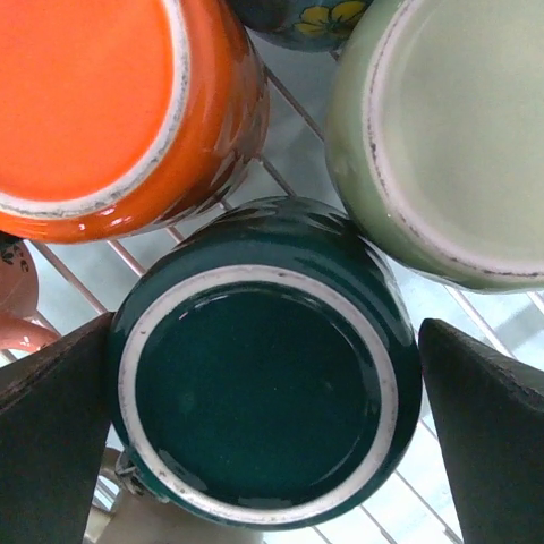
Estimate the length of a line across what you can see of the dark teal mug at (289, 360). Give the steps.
Physical size ≈ 8.0 cm
Edges: (116, 426), (407, 316)
Size in the image = sqrt((407 - 116)^2 + (426 - 316)^2) = 311 px
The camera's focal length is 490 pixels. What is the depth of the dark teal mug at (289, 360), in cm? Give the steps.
Distance from the camera = focal length * physical size / size in the image = 490 * 8.0 / 311 = 12.6 cm
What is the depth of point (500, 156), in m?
0.103
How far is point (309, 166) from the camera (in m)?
0.233
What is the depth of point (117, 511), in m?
0.184
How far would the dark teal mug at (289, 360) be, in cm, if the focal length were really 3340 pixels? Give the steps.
Distance from the camera = focal length * physical size / size in the image = 3340 * 8.0 / 311 = 85.9 cm
